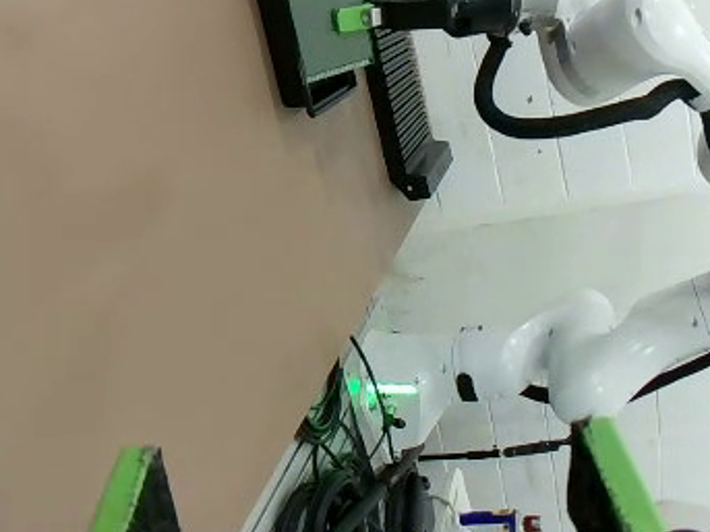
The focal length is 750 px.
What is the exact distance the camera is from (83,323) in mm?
377

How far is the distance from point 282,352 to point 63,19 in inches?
12.48

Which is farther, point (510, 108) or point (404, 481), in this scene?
point (510, 108)

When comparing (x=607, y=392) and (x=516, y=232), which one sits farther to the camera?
(x=516, y=232)

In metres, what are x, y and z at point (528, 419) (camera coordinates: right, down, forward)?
(0.549, 0.494, 2.312)

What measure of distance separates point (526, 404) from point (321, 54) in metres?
1.861

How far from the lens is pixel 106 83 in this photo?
1.348ft

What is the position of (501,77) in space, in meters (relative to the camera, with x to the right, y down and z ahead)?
(0.407, -0.522, 2.005)

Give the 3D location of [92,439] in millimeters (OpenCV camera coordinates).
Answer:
(-138, 92, 369)

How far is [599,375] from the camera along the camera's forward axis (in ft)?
3.215

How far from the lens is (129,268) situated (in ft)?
1.376

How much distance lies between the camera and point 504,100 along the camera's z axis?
6.647ft

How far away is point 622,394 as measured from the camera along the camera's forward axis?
98.5cm

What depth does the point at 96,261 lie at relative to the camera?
0.391 m

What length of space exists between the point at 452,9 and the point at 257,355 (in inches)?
14.30

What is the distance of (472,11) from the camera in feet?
2.203

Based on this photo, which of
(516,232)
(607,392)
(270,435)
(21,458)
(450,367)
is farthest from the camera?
(516,232)

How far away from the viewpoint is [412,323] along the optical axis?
7.625 ft

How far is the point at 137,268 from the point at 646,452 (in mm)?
2255

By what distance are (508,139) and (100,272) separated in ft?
5.913

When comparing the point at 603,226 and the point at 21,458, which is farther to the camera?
the point at 603,226

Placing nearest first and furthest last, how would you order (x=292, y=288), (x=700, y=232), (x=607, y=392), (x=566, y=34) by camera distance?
(x=292, y=288) < (x=566, y=34) < (x=607, y=392) < (x=700, y=232)

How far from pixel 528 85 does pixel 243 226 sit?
160.2 centimetres
